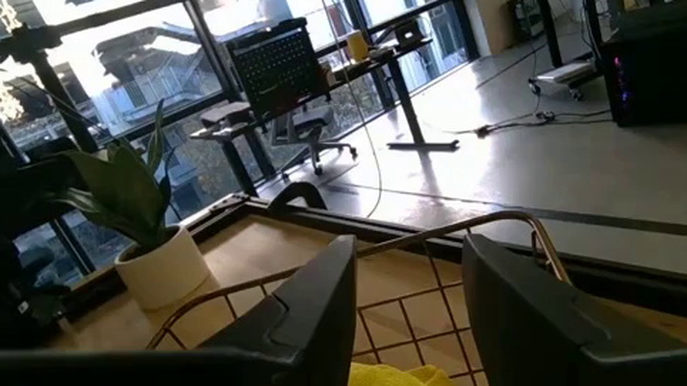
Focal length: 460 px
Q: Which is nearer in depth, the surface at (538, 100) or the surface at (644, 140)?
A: The surface at (644, 140)
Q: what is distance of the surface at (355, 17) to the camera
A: Approx. 390 centimetres
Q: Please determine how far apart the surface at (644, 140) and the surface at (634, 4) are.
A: Approx. 114 centimetres
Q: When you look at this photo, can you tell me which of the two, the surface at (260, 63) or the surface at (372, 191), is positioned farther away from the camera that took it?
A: The surface at (372, 191)
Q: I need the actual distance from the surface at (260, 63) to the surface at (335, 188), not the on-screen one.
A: Approx. 103 centimetres
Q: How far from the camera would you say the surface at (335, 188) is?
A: Approx. 307 centimetres
